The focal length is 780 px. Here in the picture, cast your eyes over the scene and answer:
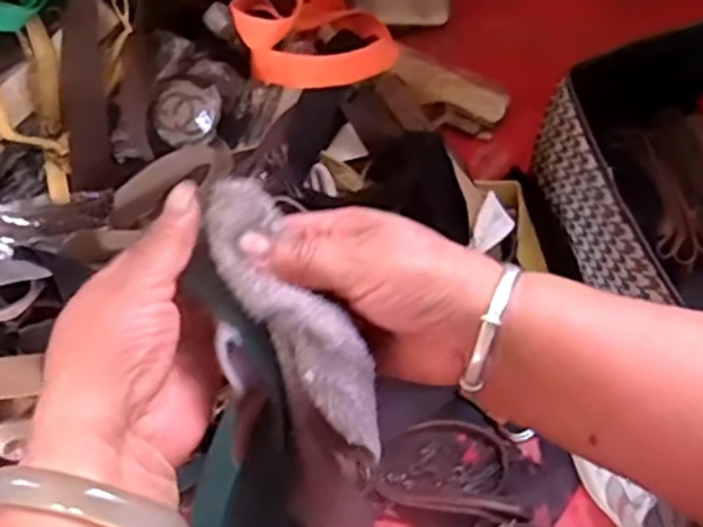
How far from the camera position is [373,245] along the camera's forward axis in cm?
32.6

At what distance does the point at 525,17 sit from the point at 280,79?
0.504 meters

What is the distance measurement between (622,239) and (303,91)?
1.099ft

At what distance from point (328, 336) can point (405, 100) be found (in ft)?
2.014

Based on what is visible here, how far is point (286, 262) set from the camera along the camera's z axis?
327 mm

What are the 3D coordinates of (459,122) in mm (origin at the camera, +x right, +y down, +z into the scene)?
(133, -174, 954)

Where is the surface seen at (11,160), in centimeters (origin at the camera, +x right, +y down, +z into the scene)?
(-33.1, -10.0, 77.4)

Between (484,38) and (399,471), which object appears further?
(484,38)

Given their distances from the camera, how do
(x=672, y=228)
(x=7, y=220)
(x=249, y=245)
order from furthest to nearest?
(x=672, y=228), (x=7, y=220), (x=249, y=245)

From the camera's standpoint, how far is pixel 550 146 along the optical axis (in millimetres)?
846

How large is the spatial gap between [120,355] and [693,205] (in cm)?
76.4

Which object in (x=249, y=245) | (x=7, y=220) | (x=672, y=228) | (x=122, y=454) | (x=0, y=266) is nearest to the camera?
(x=122, y=454)

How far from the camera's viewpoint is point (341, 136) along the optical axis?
79.0 cm

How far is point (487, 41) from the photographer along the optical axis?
1.130 meters

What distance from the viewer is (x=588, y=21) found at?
1.119m

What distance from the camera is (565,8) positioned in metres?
1.106

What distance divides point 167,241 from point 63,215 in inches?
18.54

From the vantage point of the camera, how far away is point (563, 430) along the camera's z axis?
328mm

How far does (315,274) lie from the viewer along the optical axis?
1.066ft

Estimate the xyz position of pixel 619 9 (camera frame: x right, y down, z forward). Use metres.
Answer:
(0.386, -0.366, 1.105)

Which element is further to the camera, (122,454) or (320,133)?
(320,133)

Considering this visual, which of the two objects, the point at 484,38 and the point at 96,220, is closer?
the point at 96,220

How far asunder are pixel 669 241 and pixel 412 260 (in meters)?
0.641
